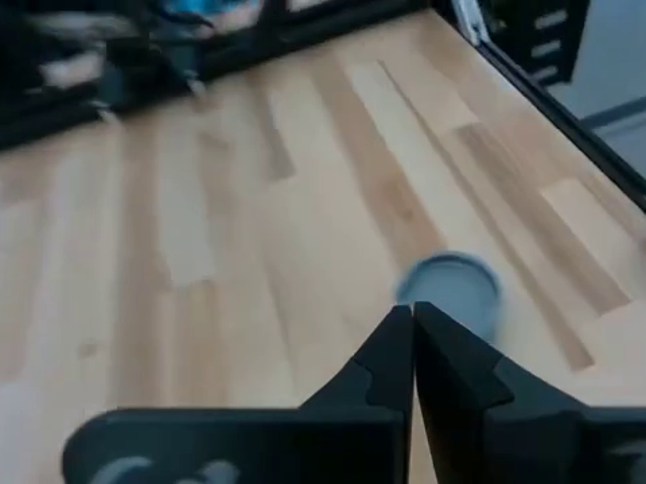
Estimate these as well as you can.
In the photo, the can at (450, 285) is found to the right of the gripper.
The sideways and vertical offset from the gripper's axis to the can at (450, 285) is 1.6 inches to the right and 2.5 inches down.
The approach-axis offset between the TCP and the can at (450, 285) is 6.2 inches.
